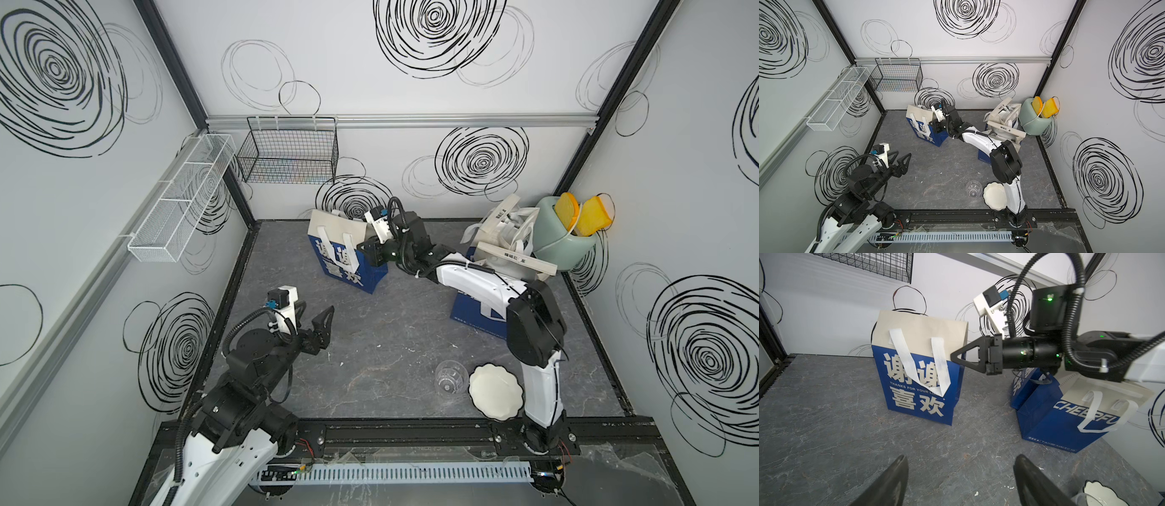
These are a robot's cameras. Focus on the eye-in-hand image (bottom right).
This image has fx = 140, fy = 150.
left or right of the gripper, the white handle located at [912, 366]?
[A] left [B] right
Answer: A
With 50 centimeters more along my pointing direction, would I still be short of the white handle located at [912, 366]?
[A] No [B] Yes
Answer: A
